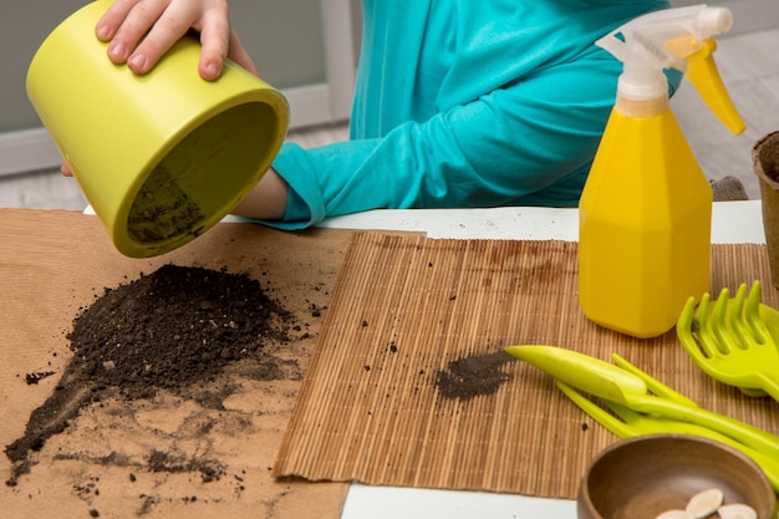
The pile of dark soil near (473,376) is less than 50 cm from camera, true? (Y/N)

N

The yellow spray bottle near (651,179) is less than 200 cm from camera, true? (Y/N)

Y

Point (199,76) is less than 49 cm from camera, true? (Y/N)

N

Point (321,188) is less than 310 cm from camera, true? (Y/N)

Y

